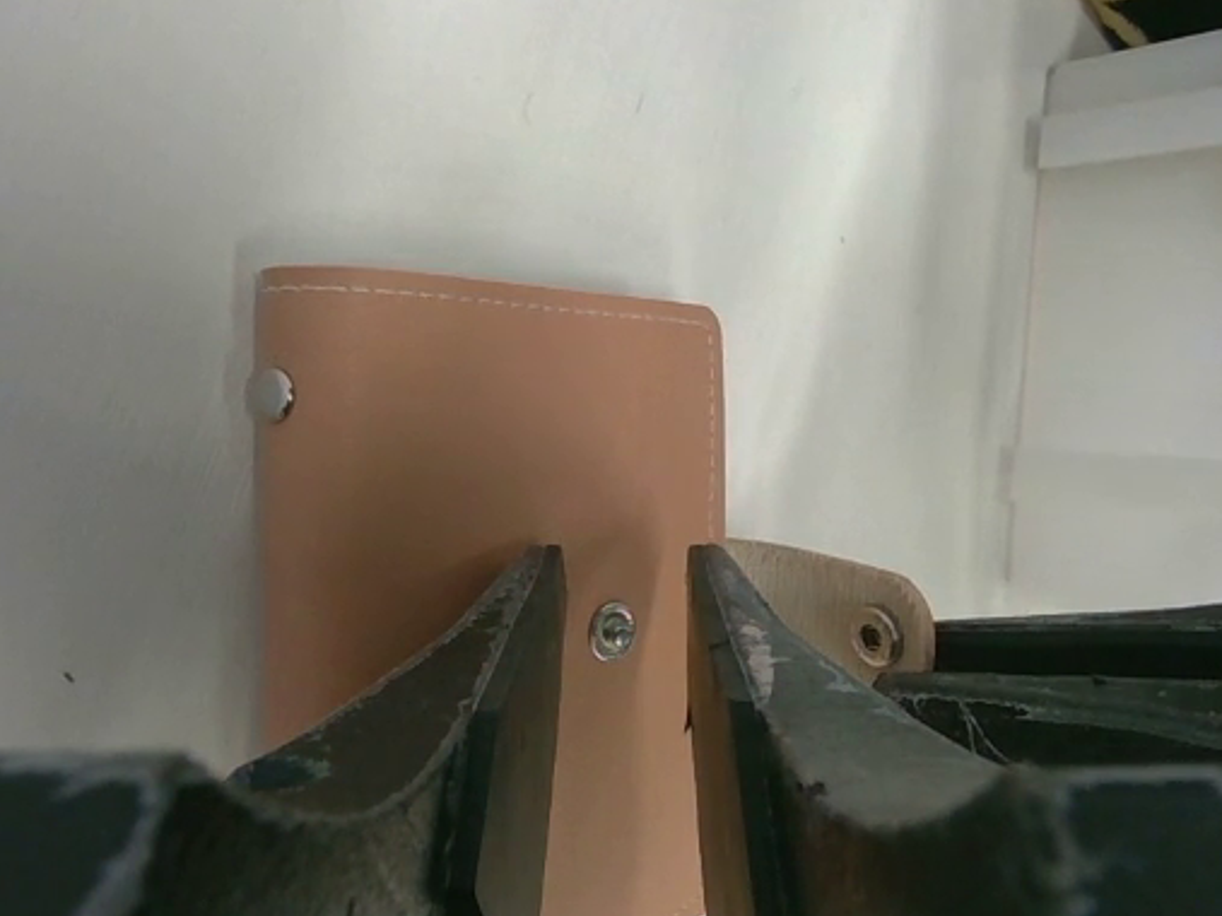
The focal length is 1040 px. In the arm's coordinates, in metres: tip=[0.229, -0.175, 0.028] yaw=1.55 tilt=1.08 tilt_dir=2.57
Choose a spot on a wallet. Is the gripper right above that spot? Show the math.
Wallet: pixel (500, 425)
Going straight down, the gripper lands at: (586, 564)
Gap right in the picture ≈ -0.015 m
Gap up in the picture ≈ 0.022 m
Picture right, in the arm's axes = (cos(yaw), sin(yaw)) = (cos(1.55), sin(1.55)) = (0.021, 1.000)
Picture up, in the arm's axes = (-sin(yaw), cos(yaw)) = (-1.000, 0.021)
Move = gap right × picture right + gap up × picture up = -0.015 × (0.021, 1.000) + 0.022 × (-1.000, 0.021) = (-0.022, -0.015) m
Target = tip + move = (0.229, -0.175) + (-0.022, -0.015) = (0.207, -0.190) m
Distance to move = √((-0.022)² + (-0.015)²) = 0.027 m
Lined up (within 0.02 m)? 0.027 ≥ 0.02, so no
